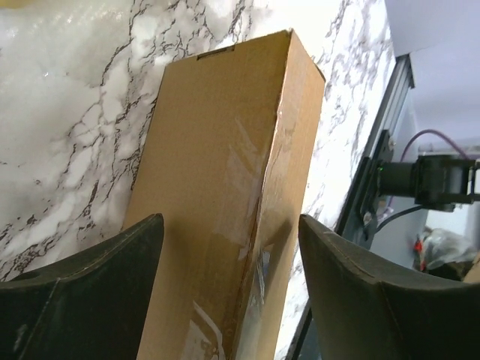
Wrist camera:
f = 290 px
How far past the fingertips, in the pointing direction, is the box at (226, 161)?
Around 0.6 in to go.
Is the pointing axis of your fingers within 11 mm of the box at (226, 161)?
no
